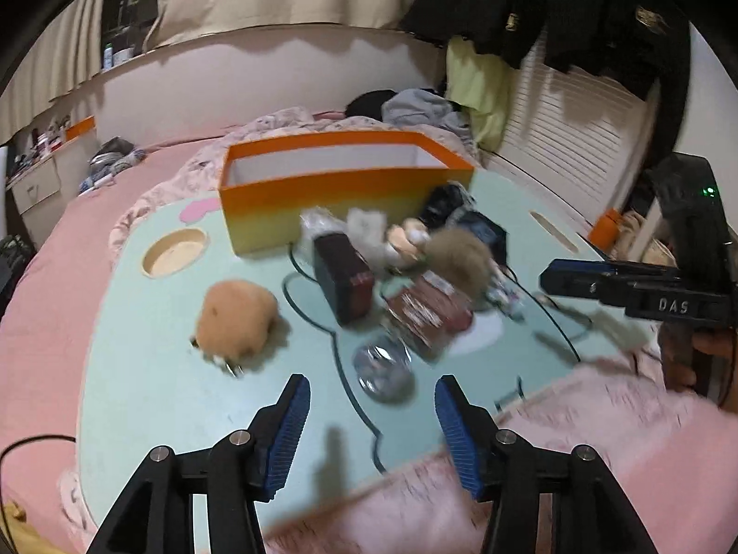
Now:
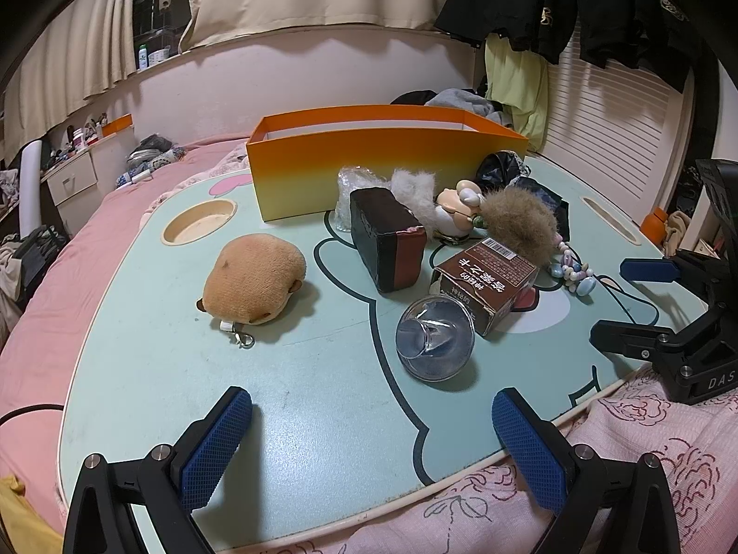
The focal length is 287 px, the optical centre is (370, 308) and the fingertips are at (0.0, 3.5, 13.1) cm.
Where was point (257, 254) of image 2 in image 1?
[239, 304]
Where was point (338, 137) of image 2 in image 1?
[302, 180]
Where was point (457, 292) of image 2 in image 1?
[402, 326]
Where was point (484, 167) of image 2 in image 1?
[431, 198]
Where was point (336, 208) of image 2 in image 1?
[299, 244]
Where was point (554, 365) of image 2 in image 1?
[483, 379]
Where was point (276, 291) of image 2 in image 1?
[259, 333]
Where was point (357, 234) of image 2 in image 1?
[319, 273]
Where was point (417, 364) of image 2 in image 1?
[370, 387]
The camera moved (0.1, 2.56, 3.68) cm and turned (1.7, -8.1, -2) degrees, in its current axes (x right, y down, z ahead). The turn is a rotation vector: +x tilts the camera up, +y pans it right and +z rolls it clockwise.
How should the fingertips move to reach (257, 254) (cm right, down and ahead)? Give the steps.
Same point in image 1: (239, 304)
Lens distortion: small
With the camera's turn undone = (239, 304) rotated by (-1.7, 8.1, 2) degrees = (285, 309)
Disparity in y = 309 - 254 = 55 px
Pixels from centre = 309 - 308 = 1 px
Depth = (focal length * move down - pixels from centre * move ahead) / disparity = (287 * 2.56 - 1 * 3.68) / 55 = (734.72 - 3.68) / 55 = 731.04 / 55 = 13.3 cm
Right of the camera: about -5.6 cm
Down from the camera: about -2.7 cm
Offset = (right, down, depth) - fingertips = (-5.6, -2.7, 13.3) - (0.0, 3.5, 13.1) = (-5.6, -6.2, 0.2) cm
Between the fingers? no
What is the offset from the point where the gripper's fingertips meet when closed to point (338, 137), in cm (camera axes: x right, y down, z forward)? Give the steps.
Same point in image 1: (302, 180)
Lens distortion: too large to triangulate
Depth: about 17.5 cm
Right of the camera: about -2.2 cm
Down from the camera: about -12.0 cm
Offset = (right, down, depth) - fingertips = (-2.2, -12.0, 17.5) - (0.0, 3.5, 13.1) = (-2.2, -15.5, 4.4) cm
Between the fingers? no
